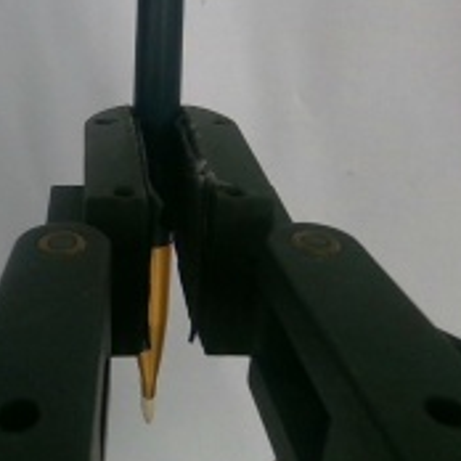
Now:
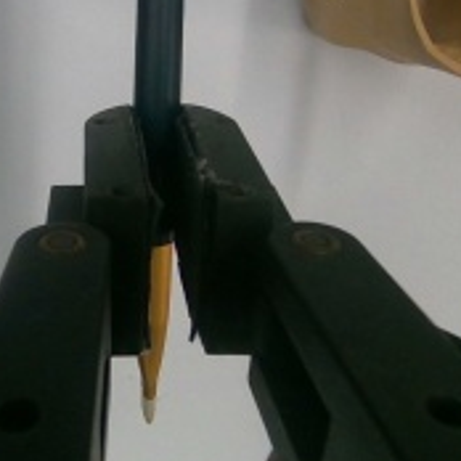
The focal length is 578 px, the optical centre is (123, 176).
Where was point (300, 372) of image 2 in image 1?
on the gripper
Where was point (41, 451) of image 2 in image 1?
on the gripper
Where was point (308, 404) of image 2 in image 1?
on the gripper
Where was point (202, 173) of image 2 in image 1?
on the gripper
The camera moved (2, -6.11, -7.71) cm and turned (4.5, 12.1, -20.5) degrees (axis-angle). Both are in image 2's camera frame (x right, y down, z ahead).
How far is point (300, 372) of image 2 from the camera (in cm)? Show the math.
In image 1: it moves with the camera, so can't triangulate
Estimated depth ≈ 7.0 cm
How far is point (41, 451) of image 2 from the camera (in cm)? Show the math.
In image 1: it moves with the camera, so can't triangulate
Estimated depth ≈ 4.8 cm
